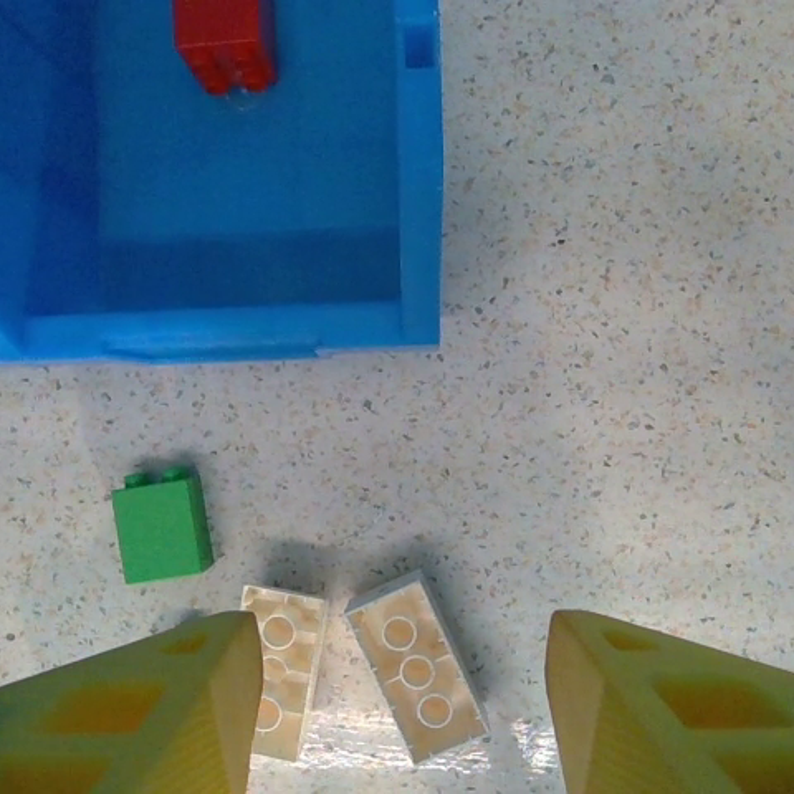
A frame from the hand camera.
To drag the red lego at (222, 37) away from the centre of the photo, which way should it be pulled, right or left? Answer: left
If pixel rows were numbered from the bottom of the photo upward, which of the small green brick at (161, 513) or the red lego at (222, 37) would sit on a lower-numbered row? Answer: the small green brick
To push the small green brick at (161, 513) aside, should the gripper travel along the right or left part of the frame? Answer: left
